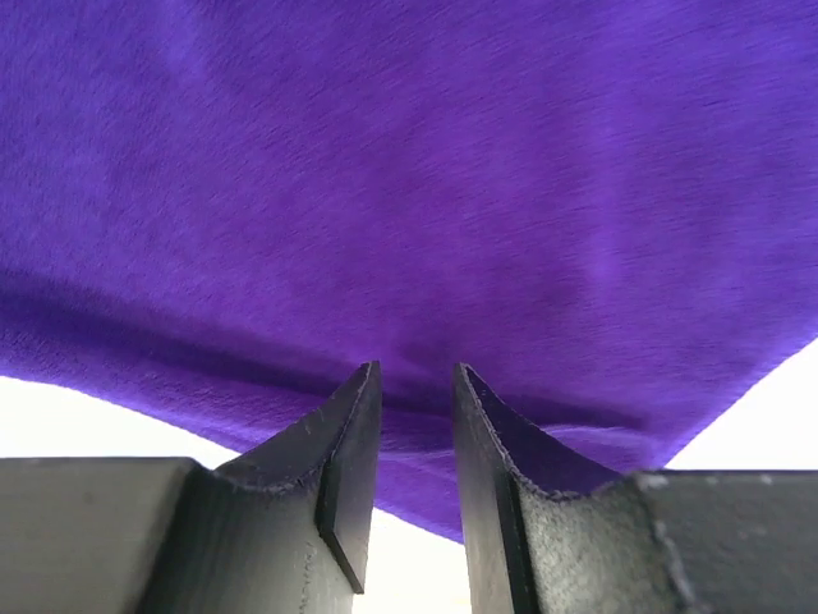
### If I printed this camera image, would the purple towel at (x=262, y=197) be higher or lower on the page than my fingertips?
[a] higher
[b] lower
a

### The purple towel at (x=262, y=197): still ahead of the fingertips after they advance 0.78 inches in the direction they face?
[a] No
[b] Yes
b

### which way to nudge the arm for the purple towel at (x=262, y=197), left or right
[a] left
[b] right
a

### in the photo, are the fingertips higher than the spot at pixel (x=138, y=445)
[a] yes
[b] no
a

